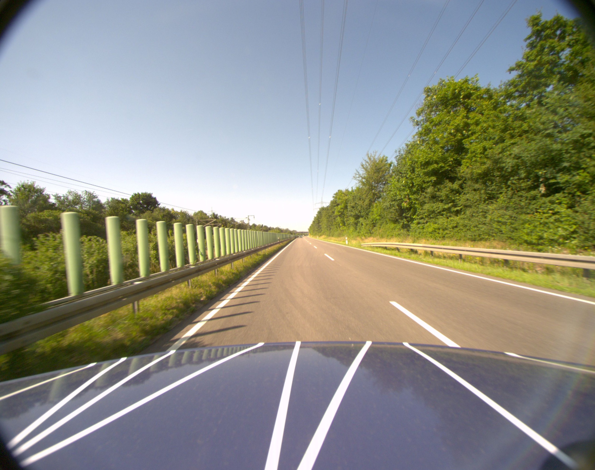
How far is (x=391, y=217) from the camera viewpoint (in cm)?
2157

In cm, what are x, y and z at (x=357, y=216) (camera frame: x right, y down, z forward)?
(958, -337, 3428)

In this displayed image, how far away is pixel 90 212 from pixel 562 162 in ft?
184

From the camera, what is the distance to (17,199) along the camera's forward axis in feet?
96.9

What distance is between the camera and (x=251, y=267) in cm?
1071

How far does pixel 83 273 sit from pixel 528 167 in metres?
16.6

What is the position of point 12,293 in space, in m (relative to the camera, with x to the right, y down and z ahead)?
(-2.93, 0.57, 2.15)

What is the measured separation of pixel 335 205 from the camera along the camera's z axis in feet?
166

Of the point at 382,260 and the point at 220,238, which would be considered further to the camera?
the point at 382,260

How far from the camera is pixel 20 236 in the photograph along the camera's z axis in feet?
80.3

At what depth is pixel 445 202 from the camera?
567 inches

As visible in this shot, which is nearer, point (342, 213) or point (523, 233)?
point (523, 233)

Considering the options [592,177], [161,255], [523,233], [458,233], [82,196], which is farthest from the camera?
[82,196]

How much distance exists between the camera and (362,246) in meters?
22.2

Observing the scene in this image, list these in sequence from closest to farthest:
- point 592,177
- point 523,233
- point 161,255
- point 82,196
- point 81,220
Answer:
point 161,255
point 592,177
point 523,233
point 81,220
point 82,196

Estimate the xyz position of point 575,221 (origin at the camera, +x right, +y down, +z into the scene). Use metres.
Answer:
(10.17, -0.57, 7.68)

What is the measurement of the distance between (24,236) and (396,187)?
4188cm

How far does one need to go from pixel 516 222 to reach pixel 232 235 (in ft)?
44.6

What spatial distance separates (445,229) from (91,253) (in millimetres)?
18927

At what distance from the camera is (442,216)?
15.3 meters

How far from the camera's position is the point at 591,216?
7.21 meters

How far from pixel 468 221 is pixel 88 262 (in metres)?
17.4

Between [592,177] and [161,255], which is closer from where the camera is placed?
[161,255]
